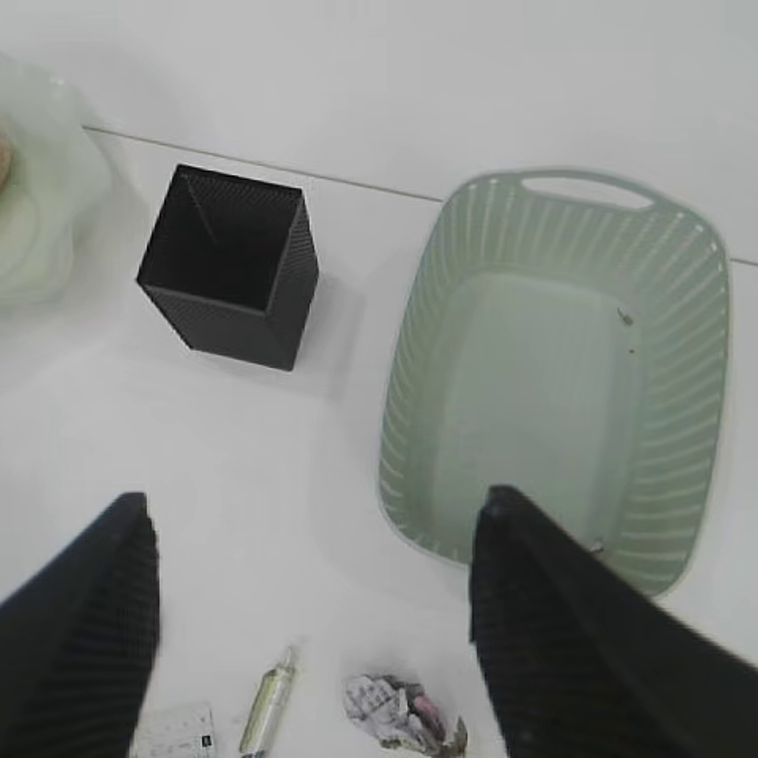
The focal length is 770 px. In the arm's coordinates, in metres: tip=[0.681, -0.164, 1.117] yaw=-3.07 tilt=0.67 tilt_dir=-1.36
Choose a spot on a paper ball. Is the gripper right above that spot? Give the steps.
Paper ball: at (397, 712)
Spot straight below the gripper: (363, 526)
Gap right in the picture ≈ 0.016 m
Gap up in the picture ≈ -0.097 m
Picture right, in the arm's axes = (cos(yaw), sin(yaw)) = (cos(-3.07), sin(-3.07)) = (-0.997, -0.072)
Picture up, in the arm's axes = (-sin(yaw), cos(yaw)) = (0.072, -0.997)
Move = gap right * picture right + gap up * picture up = 0.016 * (-0.997, -0.072) + (-0.097) * (0.072, -0.997) = (-0.023, 0.096) m
Goal = tip + move = (0.681, -0.164) + (-0.023, 0.096) = (0.658, -0.068) m
Length of the move = sqrt((-0.023)^2 + 0.096^2) = 0.099 m
Lined up (within 0.02 m)? 0.099 >= 0.02, so no
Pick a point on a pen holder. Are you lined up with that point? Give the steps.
Pen holder: at (232, 261)
Spot straight below the gripper: (363, 526)
Gap right in the picture ≈ -0.083 m
Gap up in the picture ≈ 0.172 m
Picture right, in the arm's axes = (cos(yaw), sin(yaw)) = (cos(-3.07), sin(-3.07)) = (-0.997, -0.072)
Picture up, in the arm's axes = (-sin(yaw), cos(yaw)) = (0.072, -0.997)
Move = gap right * picture right + gap up * picture up = -0.083 * (-0.997, -0.072) + 0.172 * (0.072, -0.997) = (0.095, -0.166) m
Goal = tip + move = (0.681, -0.164) + (0.095, -0.166) = (0.776, -0.330) m
Length of the move = sqrt(0.095^2 + (-0.166)^2) = 0.191 m
Lined up (within 0.02 m)? 0.191 >= 0.02, so no
